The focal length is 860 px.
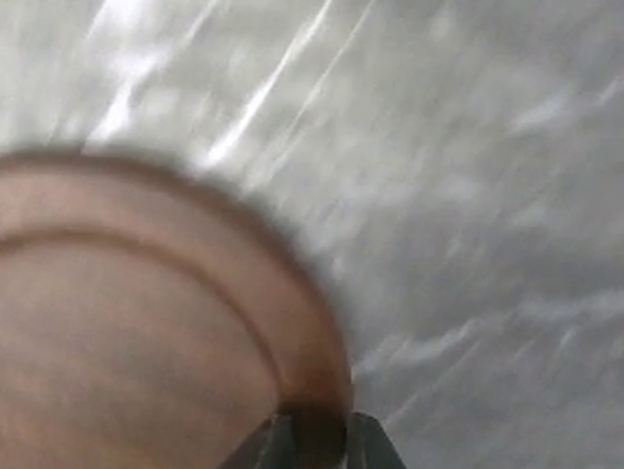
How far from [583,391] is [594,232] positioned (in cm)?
3.0

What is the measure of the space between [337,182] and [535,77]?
0.114 feet

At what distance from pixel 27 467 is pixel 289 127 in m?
0.079

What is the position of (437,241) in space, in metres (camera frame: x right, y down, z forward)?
(0.021, 0.001, 0.142)

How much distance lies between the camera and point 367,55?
0.437 ft

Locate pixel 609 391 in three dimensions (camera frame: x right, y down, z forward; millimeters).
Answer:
(54, 28, 149)

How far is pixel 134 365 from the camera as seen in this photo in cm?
14.8

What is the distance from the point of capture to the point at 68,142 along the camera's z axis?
14.0 centimetres

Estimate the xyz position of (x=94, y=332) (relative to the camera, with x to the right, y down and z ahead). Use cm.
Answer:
(-3.7, 1.7, 14.6)

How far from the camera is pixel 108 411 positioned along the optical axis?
0.151m

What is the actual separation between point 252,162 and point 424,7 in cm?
3.6

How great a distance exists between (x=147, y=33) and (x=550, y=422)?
0.313 ft

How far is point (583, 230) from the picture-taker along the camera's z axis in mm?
140

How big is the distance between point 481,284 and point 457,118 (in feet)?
0.093

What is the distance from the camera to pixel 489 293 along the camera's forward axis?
0.474 ft

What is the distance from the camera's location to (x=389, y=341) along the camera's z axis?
148mm

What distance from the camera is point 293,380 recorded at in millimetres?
147

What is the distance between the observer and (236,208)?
141 mm
